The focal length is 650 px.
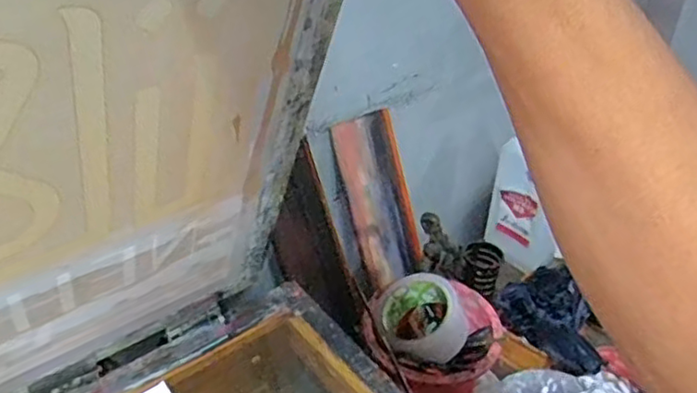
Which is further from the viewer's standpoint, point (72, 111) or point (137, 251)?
point (137, 251)

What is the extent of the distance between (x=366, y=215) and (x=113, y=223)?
442mm

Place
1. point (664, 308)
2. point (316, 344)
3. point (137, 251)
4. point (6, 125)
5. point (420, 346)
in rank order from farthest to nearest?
point (420, 346)
point (316, 344)
point (137, 251)
point (6, 125)
point (664, 308)

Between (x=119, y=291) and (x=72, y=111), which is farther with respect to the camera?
(x=119, y=291)

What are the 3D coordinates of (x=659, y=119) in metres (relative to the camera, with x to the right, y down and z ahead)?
(0.097, -0.024, 0.203)

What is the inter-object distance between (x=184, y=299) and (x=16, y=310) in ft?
0.601

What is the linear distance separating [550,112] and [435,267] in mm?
633

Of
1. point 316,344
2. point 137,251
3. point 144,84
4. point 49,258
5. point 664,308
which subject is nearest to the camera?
point 664,308

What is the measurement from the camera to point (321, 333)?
26.68 inches

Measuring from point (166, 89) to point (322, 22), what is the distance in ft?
0.358

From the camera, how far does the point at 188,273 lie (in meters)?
0.586

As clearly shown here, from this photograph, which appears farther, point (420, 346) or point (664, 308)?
point (420, 346)

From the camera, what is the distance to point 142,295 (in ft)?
1.873

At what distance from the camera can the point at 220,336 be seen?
66.4 cm

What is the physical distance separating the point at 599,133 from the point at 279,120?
0.310 meters

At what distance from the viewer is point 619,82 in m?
0.198

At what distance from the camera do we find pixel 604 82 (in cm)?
19.8

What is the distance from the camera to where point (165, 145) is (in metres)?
0.422

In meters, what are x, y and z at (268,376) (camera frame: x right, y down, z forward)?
(-0.095, 0.215, 0.776)

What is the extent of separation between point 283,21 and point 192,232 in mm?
206

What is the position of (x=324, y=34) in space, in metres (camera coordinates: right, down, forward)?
(-0.015, -0.106, 0.428)

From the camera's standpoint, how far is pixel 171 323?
64.9cm

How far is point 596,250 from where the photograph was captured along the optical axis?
0.225m
